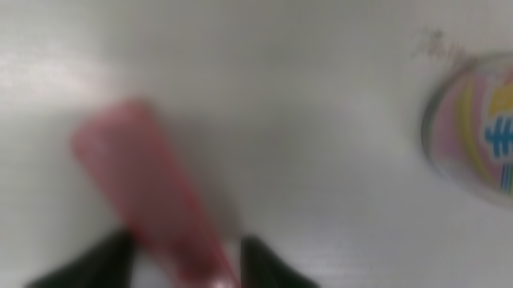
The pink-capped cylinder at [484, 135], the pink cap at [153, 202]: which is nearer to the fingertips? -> the pink cap
